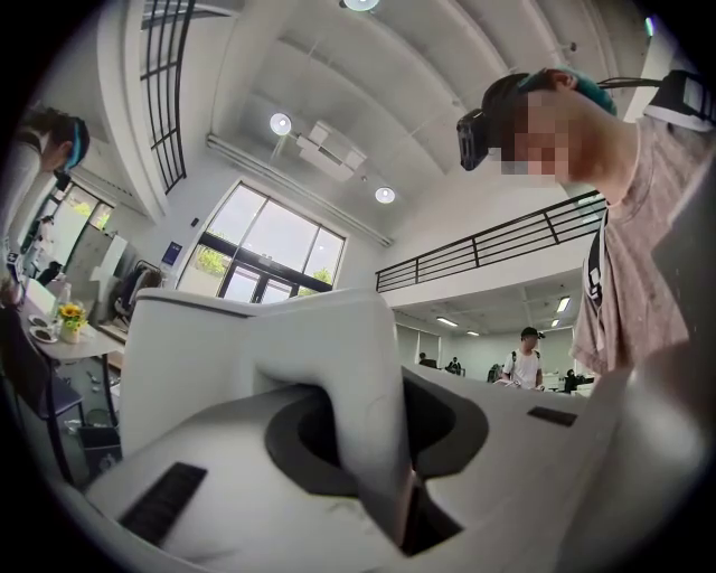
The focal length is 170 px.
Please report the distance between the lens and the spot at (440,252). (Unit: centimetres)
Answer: 362.6 centimetres
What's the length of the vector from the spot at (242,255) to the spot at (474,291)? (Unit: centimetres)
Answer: 457.7 centimetres
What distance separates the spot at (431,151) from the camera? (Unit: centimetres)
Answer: 343.9 centimetres
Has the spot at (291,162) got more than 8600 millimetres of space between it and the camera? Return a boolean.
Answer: False
